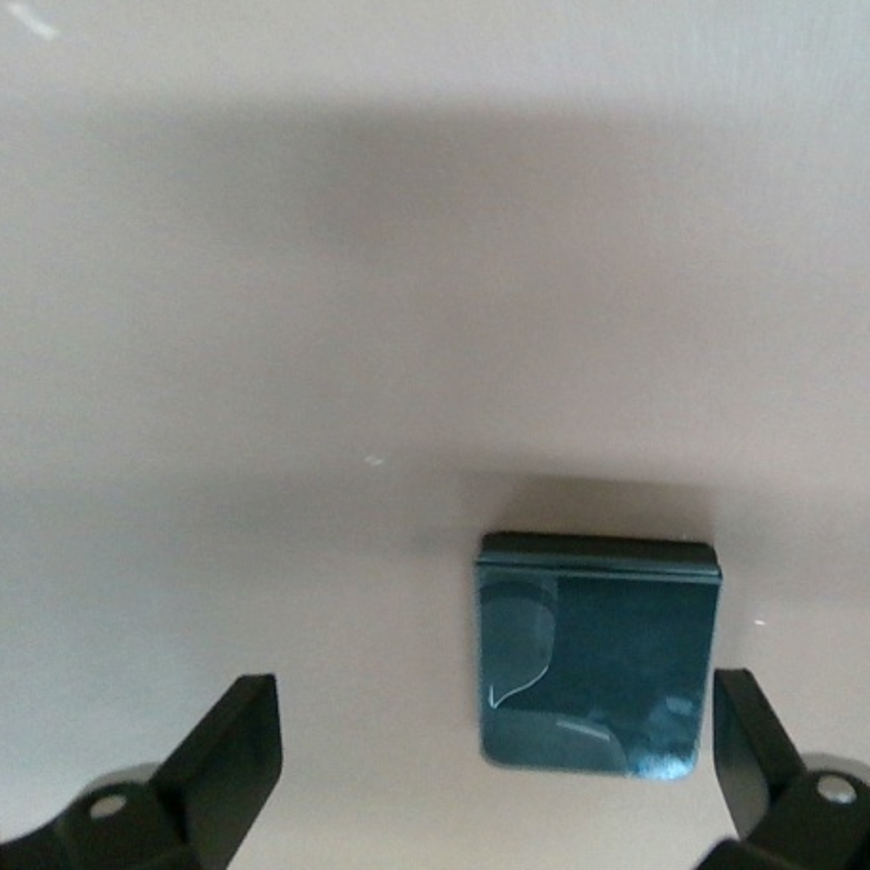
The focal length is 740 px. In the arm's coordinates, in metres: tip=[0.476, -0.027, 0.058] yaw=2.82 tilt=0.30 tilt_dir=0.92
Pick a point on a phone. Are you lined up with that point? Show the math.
Phone: pixel (598, 676)
Spot straight below the gripper: (523, 552)
Offset right in the image ≈ 0.023 m
Offset up in the image ≈ -0.043 m
Image right, in the arm's axes = (cos(yaw), sin(yaw)) = (cos(2.82), sin(2.82)) = (-0.949, 0.316)
Image up, in the arm's axes = (-sin(yaw), cos(yaw)) = (-0.316, -0.949)
Move = offset right · image right + offset up · image up = 0.023 · (-0.949, 0.316) + (-0.043) · (-0.316, -0.949) = (-0.008, 0.048) m
Goal = tip + move = (0.476, -0.027) + (-0.008, 0.048) = (0.468, 0.021) m
Distance to move = √((-0.008)² + 0.048²) = 0.049 m
Lined up (within 0.02 m)? 0.049 ≥ 0.02, so no
